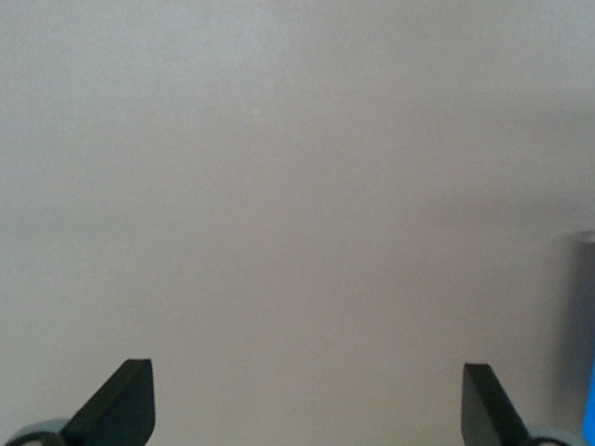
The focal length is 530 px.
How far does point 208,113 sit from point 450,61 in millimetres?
271

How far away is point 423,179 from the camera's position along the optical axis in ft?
1.875

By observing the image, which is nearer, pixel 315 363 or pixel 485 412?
pixel 485 412

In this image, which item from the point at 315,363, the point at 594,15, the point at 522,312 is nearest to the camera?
the point at 594,15

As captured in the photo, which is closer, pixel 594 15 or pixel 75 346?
pixel 594 15

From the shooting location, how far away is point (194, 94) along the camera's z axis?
0.590m

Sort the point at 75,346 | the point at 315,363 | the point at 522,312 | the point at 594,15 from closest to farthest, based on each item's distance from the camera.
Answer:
the point at 594,15 < the point at 522,312 < the point at 315,363 < the point at 75,346

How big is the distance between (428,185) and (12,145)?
49.3cm

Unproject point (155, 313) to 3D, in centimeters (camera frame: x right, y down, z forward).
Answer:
(-17.7, 11.3, 67.9)

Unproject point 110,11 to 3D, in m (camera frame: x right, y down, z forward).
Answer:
(-0.204, -0.232, 0.581)

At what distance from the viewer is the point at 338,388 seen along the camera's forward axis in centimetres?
66.4

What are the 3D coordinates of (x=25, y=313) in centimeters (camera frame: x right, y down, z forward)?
(-35.1, 11.7, 71.4)

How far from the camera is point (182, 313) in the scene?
0.673m

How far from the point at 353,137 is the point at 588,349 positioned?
37.0 centimetres

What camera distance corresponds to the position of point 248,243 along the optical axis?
630mm

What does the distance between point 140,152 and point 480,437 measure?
55.8 centimetres

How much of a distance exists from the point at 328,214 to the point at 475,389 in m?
0.472

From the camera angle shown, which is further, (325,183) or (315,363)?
(315,363)

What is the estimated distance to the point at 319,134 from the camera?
1.897 feet

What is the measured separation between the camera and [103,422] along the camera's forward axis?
4.97 inches

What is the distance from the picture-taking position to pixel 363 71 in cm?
55.0

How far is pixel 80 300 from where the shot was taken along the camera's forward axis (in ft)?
2.275

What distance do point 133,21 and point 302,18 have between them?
0.616ft
